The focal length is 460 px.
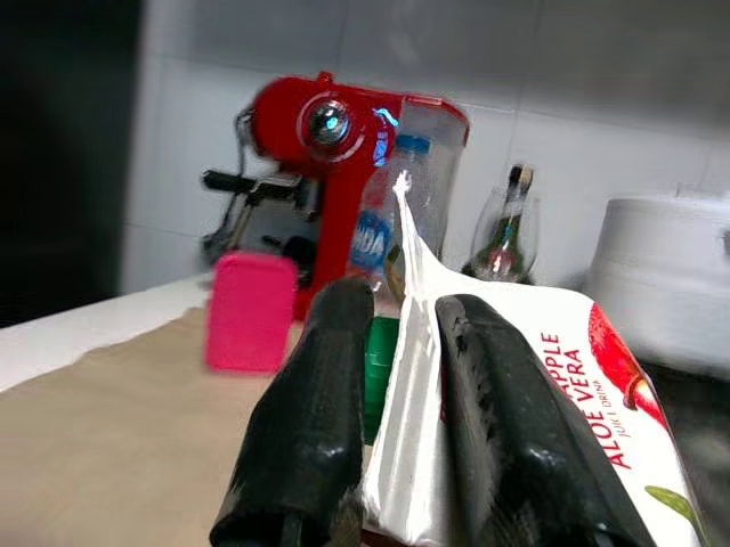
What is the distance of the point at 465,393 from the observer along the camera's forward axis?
72 millimetres

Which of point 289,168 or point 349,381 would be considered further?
point 289,168

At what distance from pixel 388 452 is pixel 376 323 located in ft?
0.090

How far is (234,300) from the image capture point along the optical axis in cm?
31.7

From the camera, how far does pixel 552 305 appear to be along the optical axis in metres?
0.140

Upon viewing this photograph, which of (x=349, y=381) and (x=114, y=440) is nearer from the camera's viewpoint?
(x=349, y=381)

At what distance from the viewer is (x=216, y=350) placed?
32.5 centimetres

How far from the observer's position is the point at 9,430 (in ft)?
0.740

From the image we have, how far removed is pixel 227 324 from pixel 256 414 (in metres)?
0.272

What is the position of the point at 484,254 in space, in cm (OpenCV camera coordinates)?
(15.1, -1.4, 57.4)

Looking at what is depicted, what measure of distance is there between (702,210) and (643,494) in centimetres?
43.7

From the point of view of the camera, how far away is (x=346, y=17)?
634 mm

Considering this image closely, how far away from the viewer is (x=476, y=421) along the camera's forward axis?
6.5 centimetres

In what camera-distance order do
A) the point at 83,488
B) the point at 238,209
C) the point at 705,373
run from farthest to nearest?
the point at 238,209 → the point at 705,373 → the point at 83,488

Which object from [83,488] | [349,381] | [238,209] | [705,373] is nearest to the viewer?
[349,381]

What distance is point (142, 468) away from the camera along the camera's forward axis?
0.707ft

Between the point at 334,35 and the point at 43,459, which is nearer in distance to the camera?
the point at 43,459

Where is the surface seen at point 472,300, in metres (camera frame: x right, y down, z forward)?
(0.023, 0.007, 0.095)

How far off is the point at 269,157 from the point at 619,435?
1.460 feet

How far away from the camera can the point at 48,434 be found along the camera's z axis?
22.7cm

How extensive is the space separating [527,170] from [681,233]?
7.73 inches

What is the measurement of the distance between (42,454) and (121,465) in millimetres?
36

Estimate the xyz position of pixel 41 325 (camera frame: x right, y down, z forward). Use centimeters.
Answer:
(-26.0, 4.8, 36.8)
